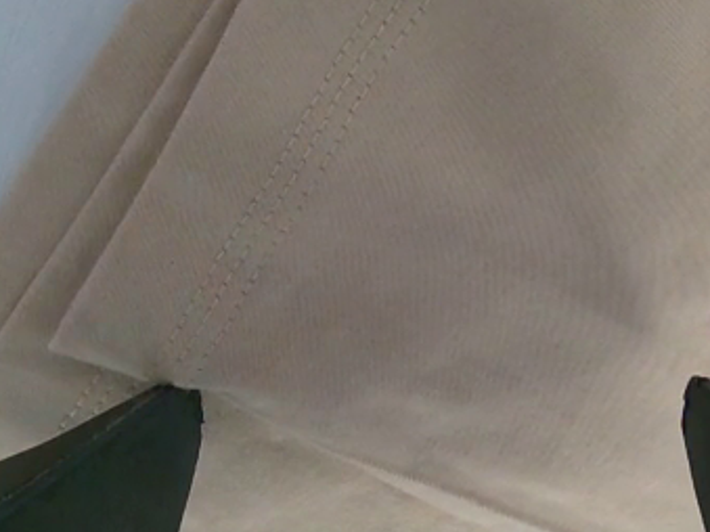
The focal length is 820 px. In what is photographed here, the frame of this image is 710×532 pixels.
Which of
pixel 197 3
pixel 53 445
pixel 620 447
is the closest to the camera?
pixel 53 445

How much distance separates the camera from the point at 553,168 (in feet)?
0.484

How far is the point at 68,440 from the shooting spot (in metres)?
0.114

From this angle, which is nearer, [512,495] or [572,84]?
[572,84]

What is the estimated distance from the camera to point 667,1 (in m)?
0.139

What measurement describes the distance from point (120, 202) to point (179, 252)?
1.3cm

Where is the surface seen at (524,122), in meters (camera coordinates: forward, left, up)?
(0.144, -0.030, 0.025)

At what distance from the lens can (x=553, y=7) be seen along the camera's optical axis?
0.452 ft

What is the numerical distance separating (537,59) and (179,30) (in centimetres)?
5.9

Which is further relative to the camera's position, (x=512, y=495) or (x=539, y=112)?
(x=512, y=495)

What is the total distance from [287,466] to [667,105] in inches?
3.95

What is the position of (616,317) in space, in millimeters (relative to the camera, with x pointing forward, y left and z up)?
(160, -52, -10)

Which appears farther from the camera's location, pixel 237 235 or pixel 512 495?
pixel 512 495

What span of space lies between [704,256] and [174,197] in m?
0.101

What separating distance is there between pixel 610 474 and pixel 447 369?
48mm

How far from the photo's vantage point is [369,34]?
0.137 meters

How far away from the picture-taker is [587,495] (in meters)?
0.176

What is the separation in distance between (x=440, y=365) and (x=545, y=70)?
0.059 metres

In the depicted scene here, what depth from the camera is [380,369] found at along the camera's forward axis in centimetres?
15.9

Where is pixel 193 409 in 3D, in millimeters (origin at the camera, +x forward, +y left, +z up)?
(150, 29, -26)

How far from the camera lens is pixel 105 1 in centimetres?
13.2

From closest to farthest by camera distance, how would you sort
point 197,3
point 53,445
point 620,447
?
1. point 53,445
2. point 197,3
3. point 620,447

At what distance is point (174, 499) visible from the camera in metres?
0.139
